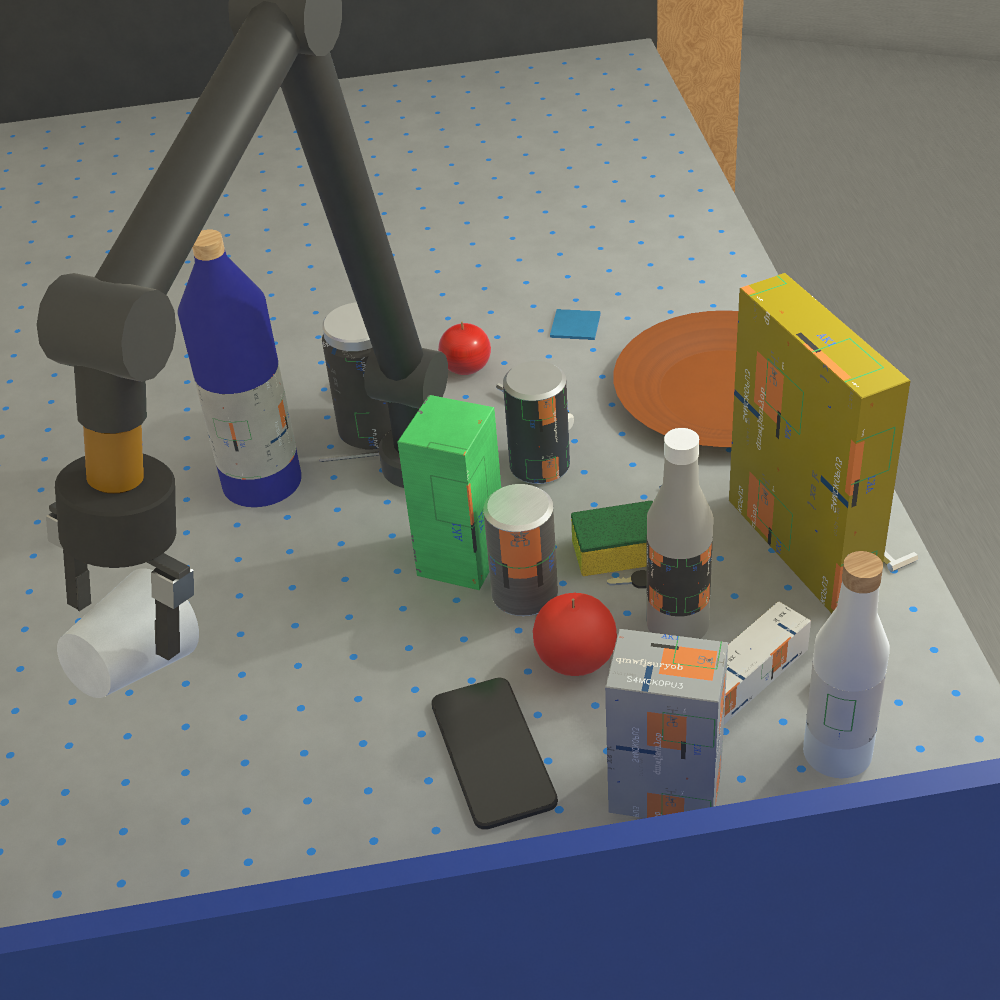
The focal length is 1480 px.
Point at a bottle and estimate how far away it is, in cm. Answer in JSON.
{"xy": [848, 675], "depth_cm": 120.0}
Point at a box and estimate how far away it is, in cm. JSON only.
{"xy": [450, 488], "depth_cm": 140.4}
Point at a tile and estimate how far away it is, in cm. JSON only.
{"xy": [575, 324], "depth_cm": 180.8}
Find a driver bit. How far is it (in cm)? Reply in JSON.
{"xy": [349, 456], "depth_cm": 165.0}
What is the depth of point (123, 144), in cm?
223.6
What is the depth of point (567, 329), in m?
1.801
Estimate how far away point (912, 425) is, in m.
2.727
